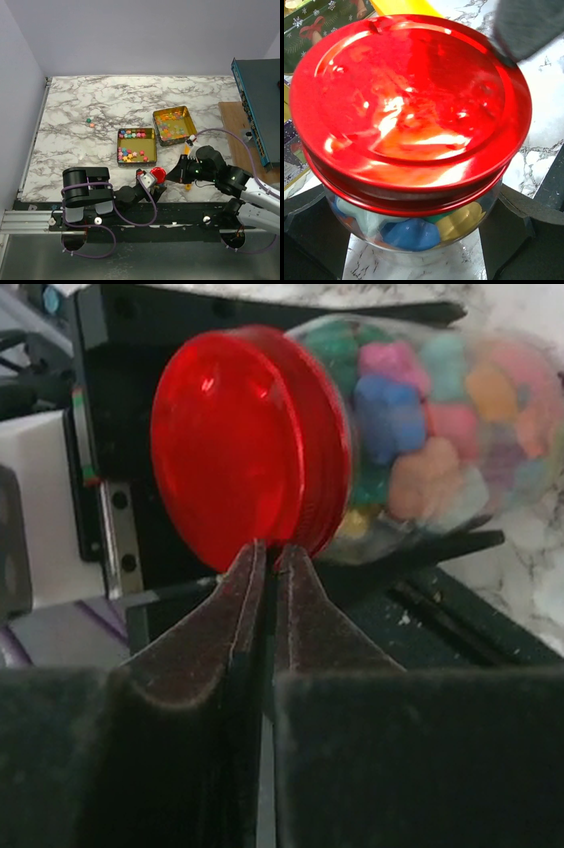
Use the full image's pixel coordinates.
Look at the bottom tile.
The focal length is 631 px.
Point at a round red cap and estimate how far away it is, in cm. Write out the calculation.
Location: (244, 451)
Opposite edges: (229, 331), (267, 543)
Size in the image = √((267 − 229)² + (543 − 331)²) = 215 px
Real size ≈ 5.2 cm
Depth = focal length × real size / size in the image = 631 × 5.2 / 215 = 15.3 cm
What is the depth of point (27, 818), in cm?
3.5
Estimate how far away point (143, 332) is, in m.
0.19
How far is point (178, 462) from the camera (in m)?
0.17
